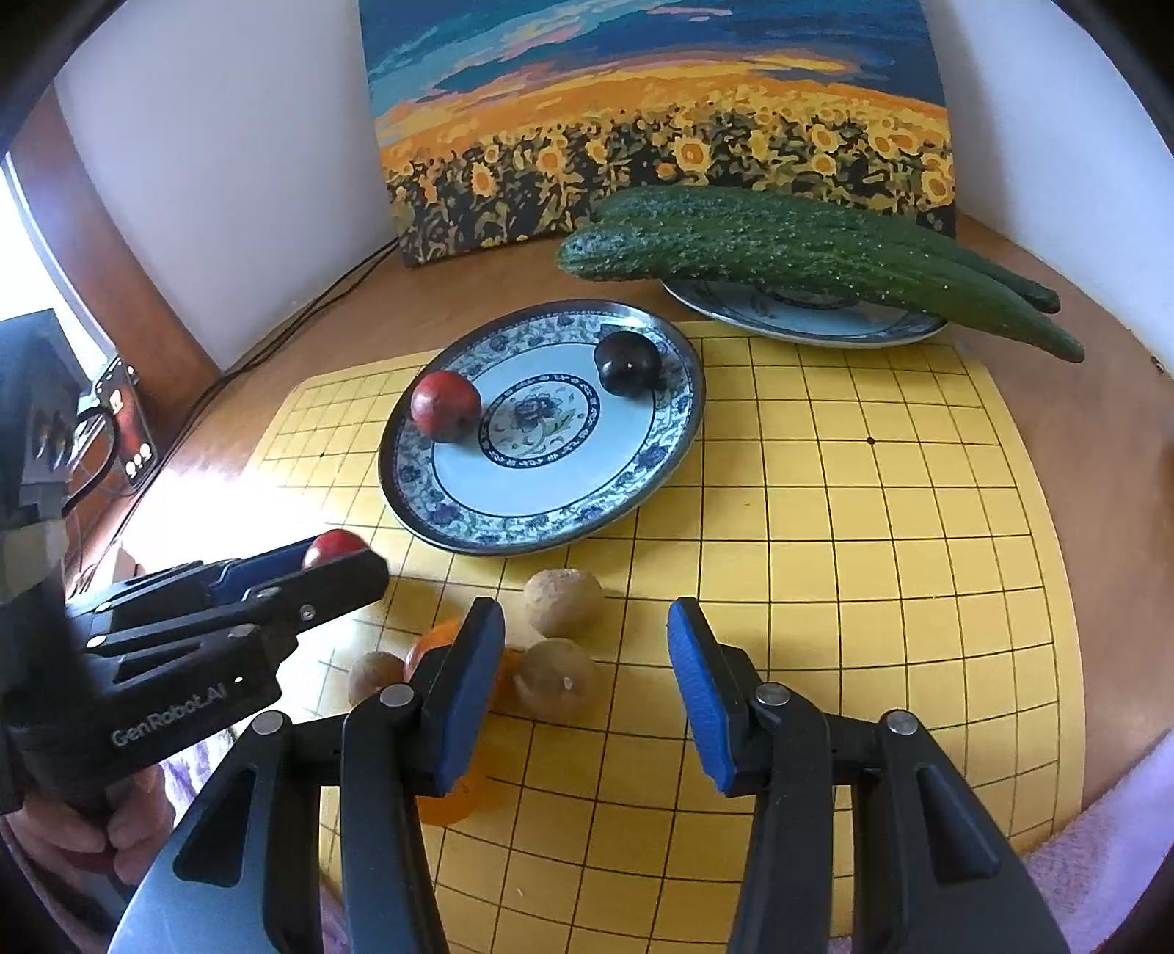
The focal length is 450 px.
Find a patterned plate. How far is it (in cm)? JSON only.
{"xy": [529, 529], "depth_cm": 16.2}
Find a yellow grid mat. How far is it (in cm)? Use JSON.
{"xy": [880, 514], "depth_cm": 13.9}
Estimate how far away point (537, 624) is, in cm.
13.4
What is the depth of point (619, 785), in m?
0.113
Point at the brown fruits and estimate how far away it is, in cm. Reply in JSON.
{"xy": [563, 601], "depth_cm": 13.1}
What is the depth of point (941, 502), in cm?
13.4
